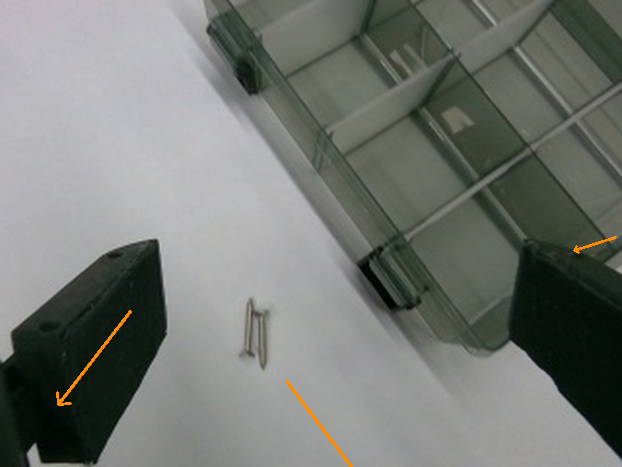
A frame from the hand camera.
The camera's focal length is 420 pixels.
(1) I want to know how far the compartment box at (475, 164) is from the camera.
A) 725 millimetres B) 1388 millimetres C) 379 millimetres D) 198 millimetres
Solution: D
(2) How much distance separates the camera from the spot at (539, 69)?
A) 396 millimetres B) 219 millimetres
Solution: B
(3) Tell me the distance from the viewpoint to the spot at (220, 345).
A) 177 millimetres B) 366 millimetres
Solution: A
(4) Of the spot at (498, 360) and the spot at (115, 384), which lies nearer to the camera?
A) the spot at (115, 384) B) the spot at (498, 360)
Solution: A
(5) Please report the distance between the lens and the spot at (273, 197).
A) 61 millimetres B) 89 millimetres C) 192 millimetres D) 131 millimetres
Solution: C
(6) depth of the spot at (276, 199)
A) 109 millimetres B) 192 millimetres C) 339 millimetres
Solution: B
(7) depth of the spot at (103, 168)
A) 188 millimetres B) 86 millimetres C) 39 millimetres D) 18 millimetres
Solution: A
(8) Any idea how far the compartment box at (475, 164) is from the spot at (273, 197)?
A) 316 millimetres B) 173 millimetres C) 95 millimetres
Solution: C
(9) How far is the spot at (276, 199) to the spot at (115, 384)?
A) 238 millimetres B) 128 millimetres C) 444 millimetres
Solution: B
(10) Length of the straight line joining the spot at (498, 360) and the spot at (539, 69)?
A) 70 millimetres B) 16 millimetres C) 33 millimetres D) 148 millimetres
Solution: D
